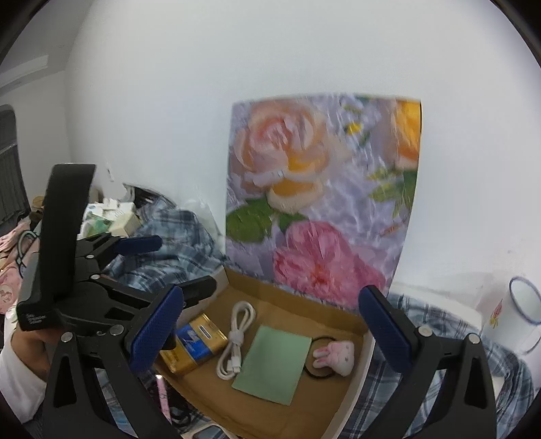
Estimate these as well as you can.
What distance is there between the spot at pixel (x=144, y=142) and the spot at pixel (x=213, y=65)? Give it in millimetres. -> 357 millimetres
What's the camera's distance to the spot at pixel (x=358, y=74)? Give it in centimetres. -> 22.0 centimetres
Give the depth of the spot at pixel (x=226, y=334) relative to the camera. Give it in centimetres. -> 25.0 centimetres
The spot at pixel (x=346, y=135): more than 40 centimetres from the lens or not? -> nope
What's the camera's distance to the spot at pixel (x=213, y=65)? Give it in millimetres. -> 323 millimetres
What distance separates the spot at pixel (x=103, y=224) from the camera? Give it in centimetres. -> 38.9 centimetres
